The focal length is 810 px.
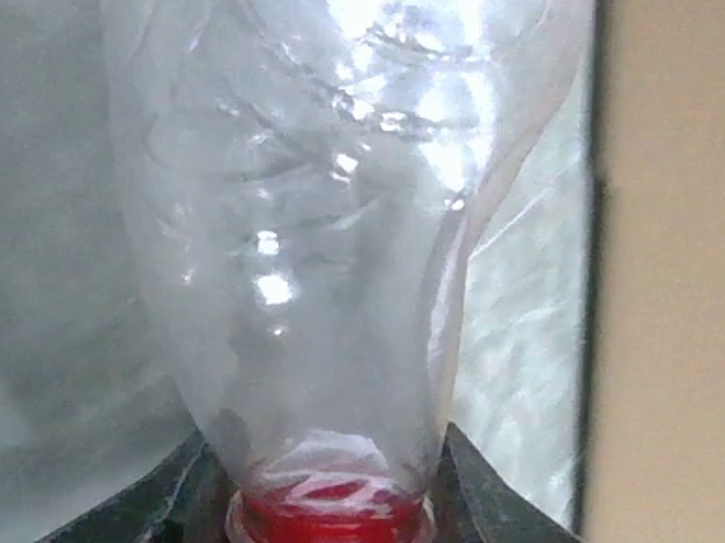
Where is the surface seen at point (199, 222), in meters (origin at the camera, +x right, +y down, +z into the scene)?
(-0.024, -0.007, 0.119)

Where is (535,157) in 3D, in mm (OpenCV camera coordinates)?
(42, -27, 198)

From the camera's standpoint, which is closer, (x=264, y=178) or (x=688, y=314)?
(x=264, y=178)

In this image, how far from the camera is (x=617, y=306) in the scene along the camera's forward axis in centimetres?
22.6

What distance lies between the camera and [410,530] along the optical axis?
0.119 m

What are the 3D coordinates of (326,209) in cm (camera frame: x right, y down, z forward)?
(-0.5, -0.8, 11.3)

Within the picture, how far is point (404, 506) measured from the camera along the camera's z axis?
0.388ft

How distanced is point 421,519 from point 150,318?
0.054m

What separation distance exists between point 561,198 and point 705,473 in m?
0.088

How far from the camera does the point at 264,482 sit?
0.384 feet

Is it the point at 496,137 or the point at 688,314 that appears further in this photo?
the point at 688,314

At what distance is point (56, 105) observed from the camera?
0.379 ft

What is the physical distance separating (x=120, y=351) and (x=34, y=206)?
0.094 feet

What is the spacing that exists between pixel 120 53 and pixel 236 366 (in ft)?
0.156

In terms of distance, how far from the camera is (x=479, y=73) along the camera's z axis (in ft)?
0.354

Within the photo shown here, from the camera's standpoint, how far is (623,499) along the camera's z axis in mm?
251

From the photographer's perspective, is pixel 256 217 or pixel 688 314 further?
pixel 688 314

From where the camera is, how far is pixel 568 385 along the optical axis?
24.8 centimetres

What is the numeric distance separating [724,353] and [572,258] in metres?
0.047

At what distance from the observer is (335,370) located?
0.382 feet

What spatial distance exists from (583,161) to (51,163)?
0.142m
